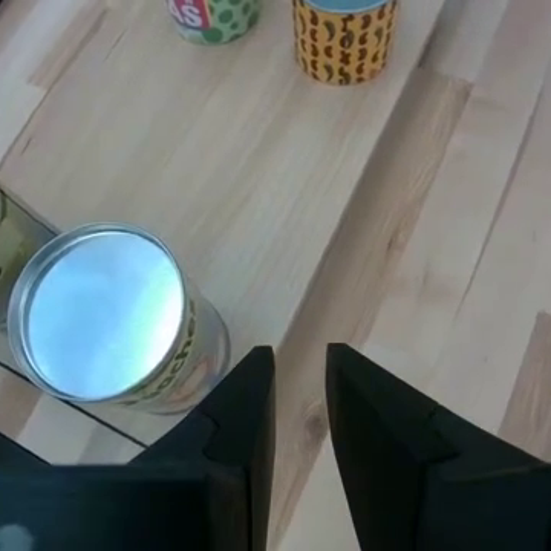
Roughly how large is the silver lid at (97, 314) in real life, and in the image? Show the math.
Physical size ≈ 6.7 cm
Edges: (97, 224), (97, 400)
Apparent size = 400 − 224 = 176 px
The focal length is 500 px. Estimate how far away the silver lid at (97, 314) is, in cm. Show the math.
Distance = focal length × physical size ÷ apparent size = 500 × 6.7 ÷ 176 = 19.0 cm
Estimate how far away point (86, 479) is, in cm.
3.5
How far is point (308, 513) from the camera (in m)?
0.280
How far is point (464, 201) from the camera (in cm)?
32.7
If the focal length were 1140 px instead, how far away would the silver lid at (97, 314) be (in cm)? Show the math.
Distance = focal length × physical size ÷ apparent size = 1140 × 6.7 ÷ 176 = 43.4 cm
